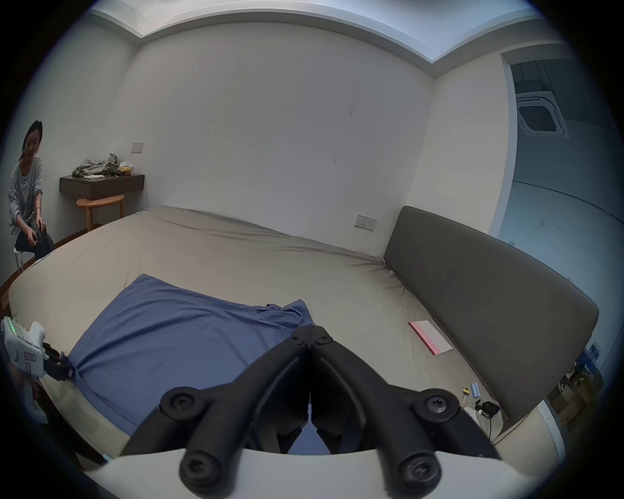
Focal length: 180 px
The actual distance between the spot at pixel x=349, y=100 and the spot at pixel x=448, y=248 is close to 123.4 cm.
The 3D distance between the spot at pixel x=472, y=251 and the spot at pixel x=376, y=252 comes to 90.7 cm.
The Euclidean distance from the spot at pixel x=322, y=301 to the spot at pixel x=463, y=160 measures 118.7 cm.
